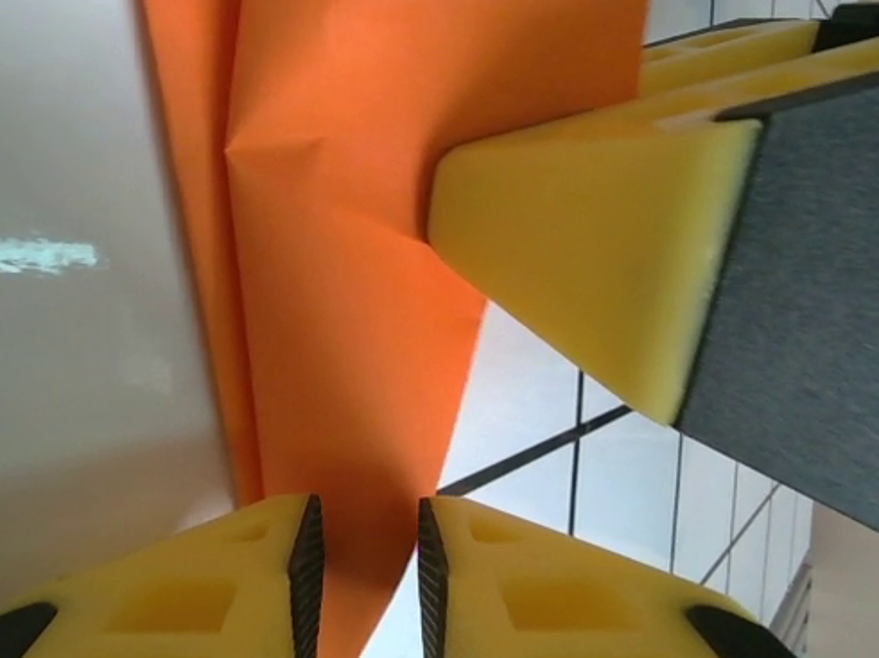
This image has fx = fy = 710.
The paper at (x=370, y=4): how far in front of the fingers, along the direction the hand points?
About 24 millimetres.
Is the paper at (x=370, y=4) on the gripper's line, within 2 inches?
No.
